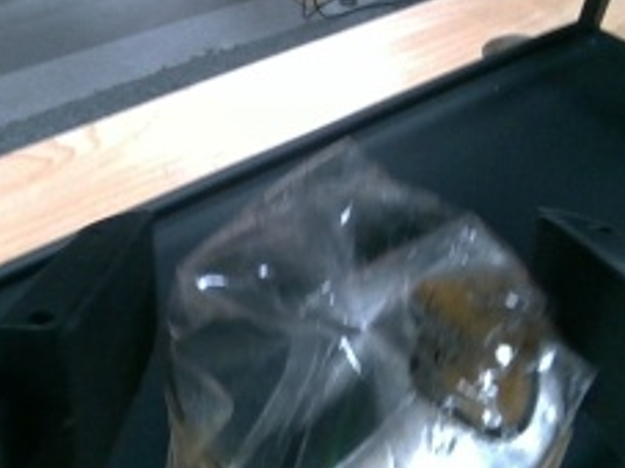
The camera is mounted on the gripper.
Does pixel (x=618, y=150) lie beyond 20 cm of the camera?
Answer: Yes
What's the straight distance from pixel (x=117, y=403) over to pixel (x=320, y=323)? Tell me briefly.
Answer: roughly 2.9 cm
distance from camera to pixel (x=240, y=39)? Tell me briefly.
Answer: Somewhere near 163.8 cm.
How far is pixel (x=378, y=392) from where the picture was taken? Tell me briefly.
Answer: Depth: 7.2 cm.
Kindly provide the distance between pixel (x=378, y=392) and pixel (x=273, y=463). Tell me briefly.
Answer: 1.5 cm
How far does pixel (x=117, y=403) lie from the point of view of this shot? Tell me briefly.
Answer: Maybe 7.8 cm.
